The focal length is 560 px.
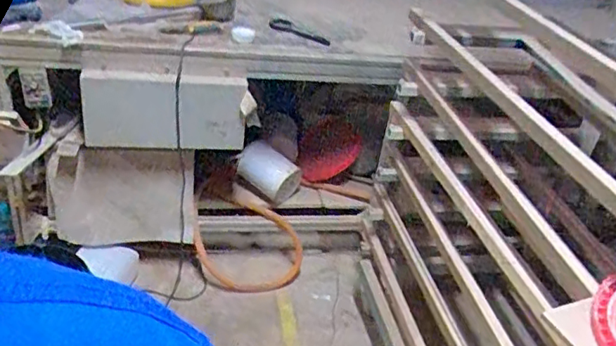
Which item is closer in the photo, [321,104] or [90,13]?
[90,13]

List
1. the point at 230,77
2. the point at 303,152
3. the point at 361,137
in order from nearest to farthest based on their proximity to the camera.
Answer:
the point at 230,77
the point at 361,137
the point at 303,152

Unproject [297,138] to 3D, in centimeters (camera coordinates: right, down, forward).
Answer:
(-4.0, -13.5, 222.6)

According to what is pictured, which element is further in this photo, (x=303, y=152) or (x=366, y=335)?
(x=303, y=152)

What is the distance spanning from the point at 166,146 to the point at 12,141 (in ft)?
1.43

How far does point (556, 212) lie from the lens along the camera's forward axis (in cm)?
181.0

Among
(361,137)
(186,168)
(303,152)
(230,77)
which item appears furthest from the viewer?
(303,152)

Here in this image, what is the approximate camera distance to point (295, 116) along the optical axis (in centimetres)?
207.6

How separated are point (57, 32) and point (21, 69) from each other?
165mm

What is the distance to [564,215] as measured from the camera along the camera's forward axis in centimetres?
179.5

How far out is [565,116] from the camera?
1.56 meters

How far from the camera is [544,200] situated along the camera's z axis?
5.921 feet

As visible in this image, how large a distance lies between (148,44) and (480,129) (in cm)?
103.6

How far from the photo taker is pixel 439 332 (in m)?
1.56

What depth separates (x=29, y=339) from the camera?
16.5cm

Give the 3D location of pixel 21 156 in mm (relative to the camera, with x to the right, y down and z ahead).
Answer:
(-846, -49, 1658)

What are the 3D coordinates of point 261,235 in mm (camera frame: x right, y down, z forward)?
(-176, 241, 2147)

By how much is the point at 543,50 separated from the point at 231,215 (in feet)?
4.26

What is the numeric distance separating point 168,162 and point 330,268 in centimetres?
70.6

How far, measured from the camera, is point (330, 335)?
6.286 ft

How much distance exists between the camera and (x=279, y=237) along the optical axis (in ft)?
6.82

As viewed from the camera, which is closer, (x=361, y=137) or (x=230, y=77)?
(x=230, y=77)

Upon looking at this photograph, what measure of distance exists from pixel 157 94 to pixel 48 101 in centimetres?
30.5
